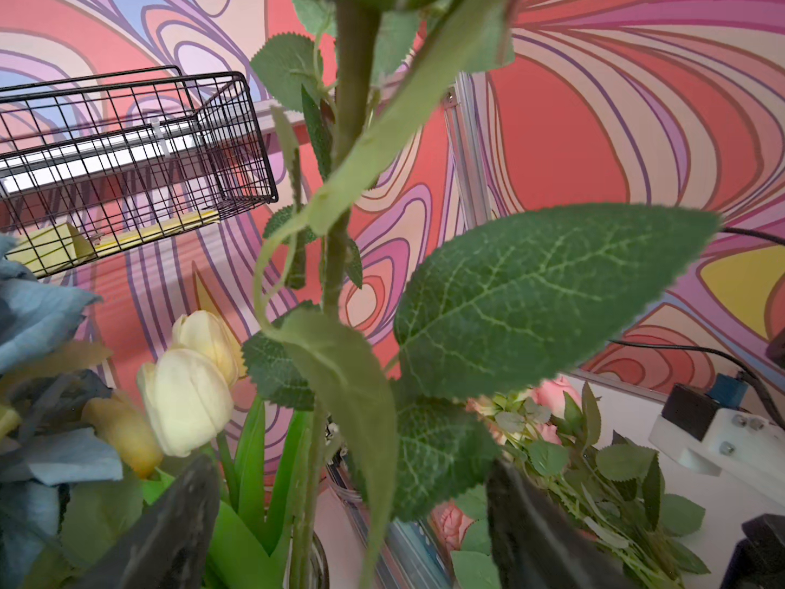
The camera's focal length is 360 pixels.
Q1. teleop check: sideways distance from claw to the green stem at (231,466) (cm)? Round it.
A1. 6 centimetres left

